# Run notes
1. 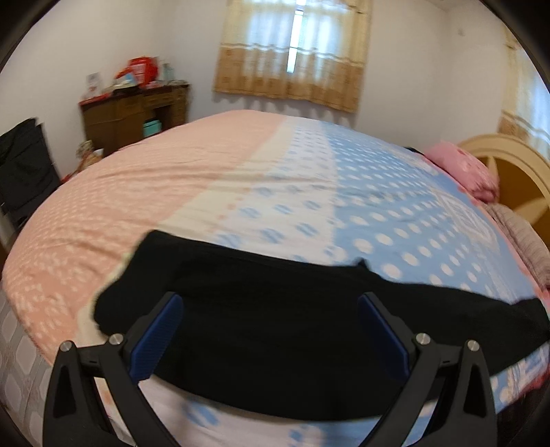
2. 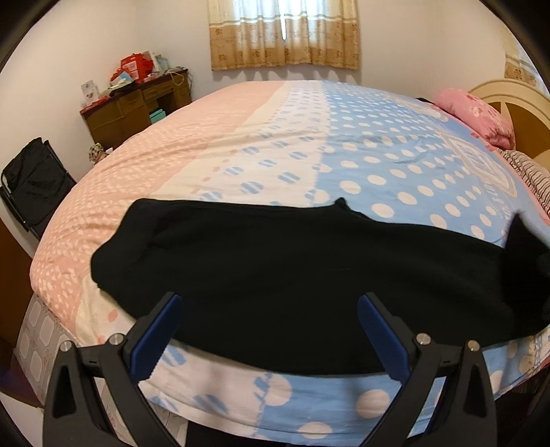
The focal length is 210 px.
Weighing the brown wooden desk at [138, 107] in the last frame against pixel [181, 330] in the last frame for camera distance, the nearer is pixel [181, 330] in the last frame.
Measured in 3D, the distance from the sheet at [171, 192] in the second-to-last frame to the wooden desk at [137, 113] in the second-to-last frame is 65.2 in.
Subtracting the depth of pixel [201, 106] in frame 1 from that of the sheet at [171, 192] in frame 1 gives -67.8 in.
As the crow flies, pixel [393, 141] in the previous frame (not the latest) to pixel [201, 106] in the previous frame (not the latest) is 87.8 in.
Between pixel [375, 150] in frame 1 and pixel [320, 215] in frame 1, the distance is 30.1 in.
